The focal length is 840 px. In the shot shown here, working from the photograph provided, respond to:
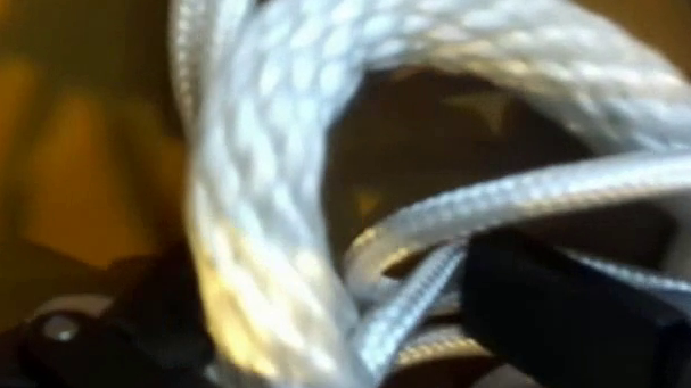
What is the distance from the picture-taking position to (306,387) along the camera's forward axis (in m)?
0.112

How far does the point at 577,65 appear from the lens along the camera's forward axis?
0.132 metres

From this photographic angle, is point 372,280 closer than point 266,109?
No

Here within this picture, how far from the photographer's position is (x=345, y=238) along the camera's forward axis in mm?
153

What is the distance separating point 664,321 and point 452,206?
1.30 inches

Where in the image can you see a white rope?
[254, 187]

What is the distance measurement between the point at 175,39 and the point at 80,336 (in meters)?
0.050

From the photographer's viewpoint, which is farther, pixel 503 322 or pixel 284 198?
pixel 503 322

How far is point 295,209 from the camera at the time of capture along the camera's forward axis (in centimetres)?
11.6

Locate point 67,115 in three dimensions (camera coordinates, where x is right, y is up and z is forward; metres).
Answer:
(-0.048, 0.014, 0.138)

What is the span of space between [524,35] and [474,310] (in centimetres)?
4.5

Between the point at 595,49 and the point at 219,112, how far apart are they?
0.188ft

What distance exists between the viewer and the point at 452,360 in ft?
0.517

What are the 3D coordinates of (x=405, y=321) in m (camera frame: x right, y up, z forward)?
(0.009, -0.021, 0.143)

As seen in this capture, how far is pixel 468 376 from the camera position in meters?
0.159

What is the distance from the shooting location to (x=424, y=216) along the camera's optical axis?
0.139 metres

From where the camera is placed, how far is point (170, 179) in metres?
0.143
